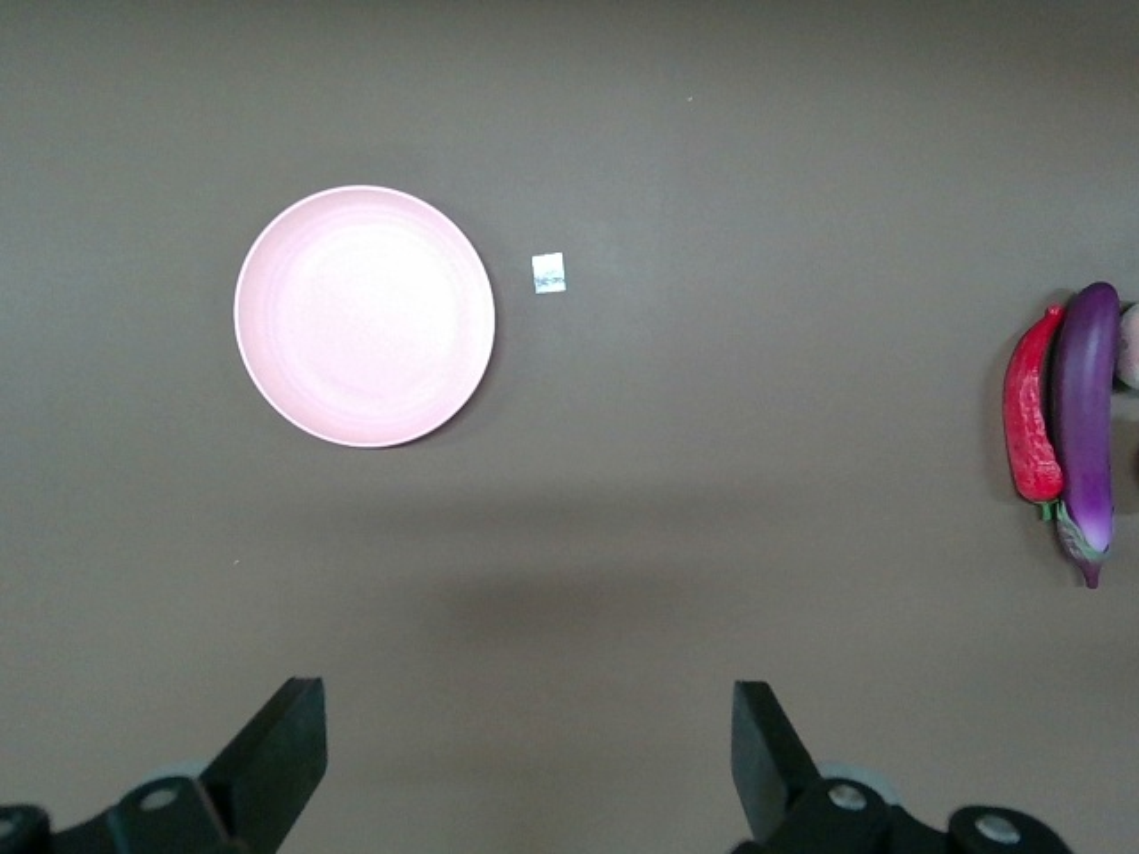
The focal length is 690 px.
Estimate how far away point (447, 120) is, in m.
0.535
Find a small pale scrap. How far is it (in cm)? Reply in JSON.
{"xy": [547, 265], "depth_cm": 54.9}
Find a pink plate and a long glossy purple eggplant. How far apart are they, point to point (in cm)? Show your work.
Pink plate: at (362, 303), depth ≈ 54.2 cm
Long glossy purple eggplant: at (1081, 365), depth ≈ 53.5 cm
Offset across the image ≈ 56.6 cm
Depth offset = 54.2 - 53.5 = 0.7 cm
Total distance = √(offset across the image² + depth offset²) = √(56.6² + 0.7²) = 56.6 cm
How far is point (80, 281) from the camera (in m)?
0.540
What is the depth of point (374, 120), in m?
0.533
